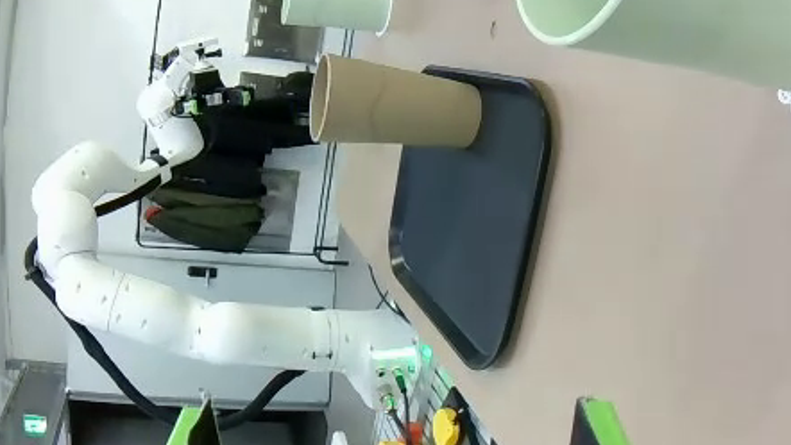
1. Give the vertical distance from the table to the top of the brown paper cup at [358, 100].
15.5 cm
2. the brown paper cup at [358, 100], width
7.0 cm
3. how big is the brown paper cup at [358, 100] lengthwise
16.6 cm
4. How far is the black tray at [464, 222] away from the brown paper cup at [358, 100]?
16.7 cm
